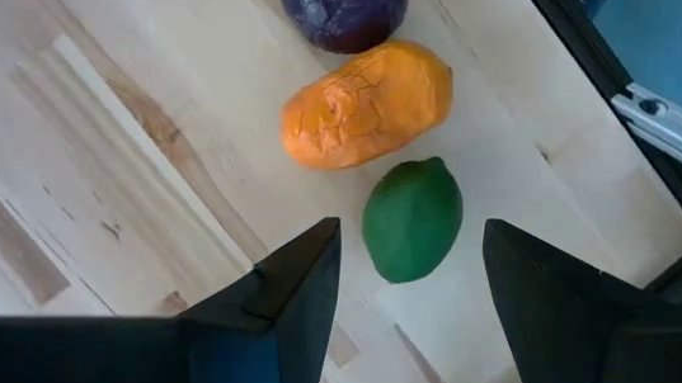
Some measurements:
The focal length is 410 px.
(1) Is the gripper to the left or right of the orange fruit at pixel [363, 105] in the image?
Solution: right
(2) In the wrist camera image, which vertical direction is the green lime from the orange fruit at pixel [363, 105]? Reply with down or up.
Solution: down
